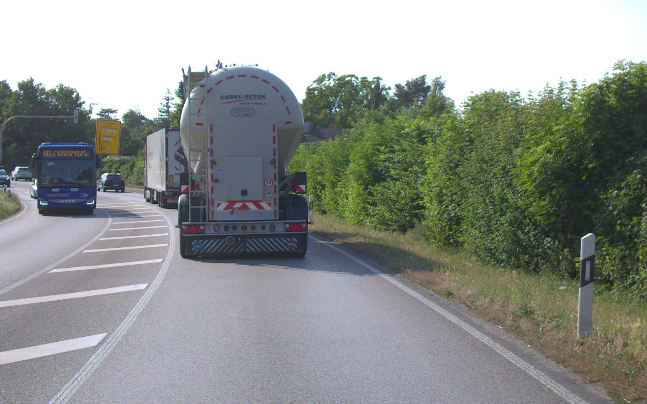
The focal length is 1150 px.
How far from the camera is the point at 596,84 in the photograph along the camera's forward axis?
726 inches

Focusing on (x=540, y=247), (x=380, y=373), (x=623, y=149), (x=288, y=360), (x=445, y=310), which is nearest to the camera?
(x=380, y=373)

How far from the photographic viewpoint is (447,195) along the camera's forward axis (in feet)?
90.4

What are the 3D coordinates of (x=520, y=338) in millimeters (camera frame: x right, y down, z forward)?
(1952, 1377, 11338)

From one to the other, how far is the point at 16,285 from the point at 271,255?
747 centimetres

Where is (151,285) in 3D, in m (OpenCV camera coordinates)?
(-2.47, 1.27, 16.74)

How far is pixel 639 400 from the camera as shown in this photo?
26.5 ft

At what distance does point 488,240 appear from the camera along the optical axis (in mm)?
22508

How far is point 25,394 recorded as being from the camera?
8.20 metres

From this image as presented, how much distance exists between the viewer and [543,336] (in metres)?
11.1

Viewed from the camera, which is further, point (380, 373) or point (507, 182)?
point (507, 182)

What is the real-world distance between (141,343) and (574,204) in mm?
8626

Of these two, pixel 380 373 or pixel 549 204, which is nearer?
pixel 380 373

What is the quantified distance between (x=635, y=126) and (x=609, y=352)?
8.17 metres

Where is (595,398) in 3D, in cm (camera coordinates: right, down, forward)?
(201, 146, 845)

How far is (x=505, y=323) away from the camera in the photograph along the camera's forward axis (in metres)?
12.2

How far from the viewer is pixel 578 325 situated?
1175 centimetres

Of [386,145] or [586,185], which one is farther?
[386,145]

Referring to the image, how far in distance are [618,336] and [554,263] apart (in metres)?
7.81

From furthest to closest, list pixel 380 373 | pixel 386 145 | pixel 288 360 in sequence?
pixel 386 145, pixel 288 360, pixel 380 373

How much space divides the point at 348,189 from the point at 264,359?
106 feet

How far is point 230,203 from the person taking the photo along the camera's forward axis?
72.5 feet

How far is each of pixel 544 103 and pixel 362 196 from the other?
52.5 feet
